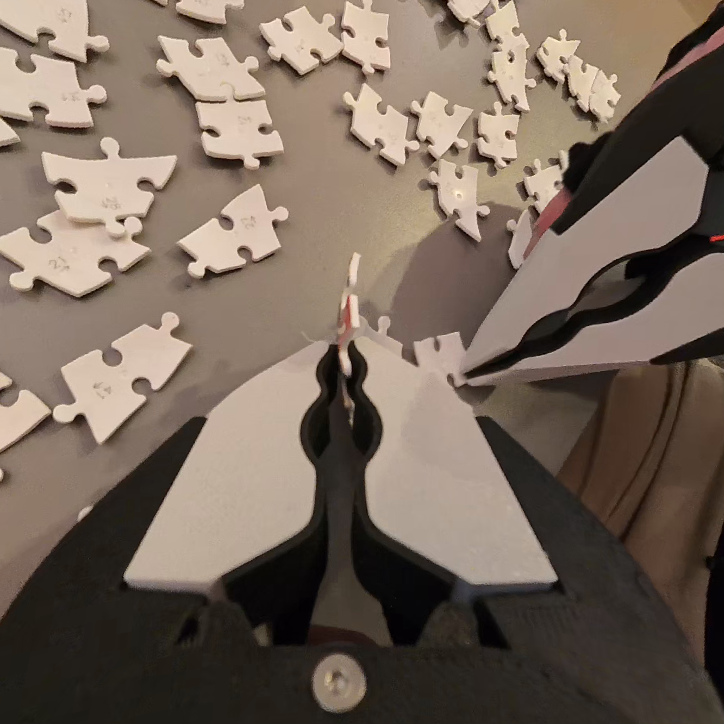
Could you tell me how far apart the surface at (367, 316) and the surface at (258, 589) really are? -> 5.1 in
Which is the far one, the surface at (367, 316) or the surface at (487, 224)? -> the surface at (487, 224)
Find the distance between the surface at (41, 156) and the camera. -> 5.4 in
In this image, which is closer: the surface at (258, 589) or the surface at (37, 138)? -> the surface at (258, 589)
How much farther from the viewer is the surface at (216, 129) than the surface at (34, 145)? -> 1.1 in
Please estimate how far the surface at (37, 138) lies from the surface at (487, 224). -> 7.4 in
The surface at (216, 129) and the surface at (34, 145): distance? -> 2.4 in
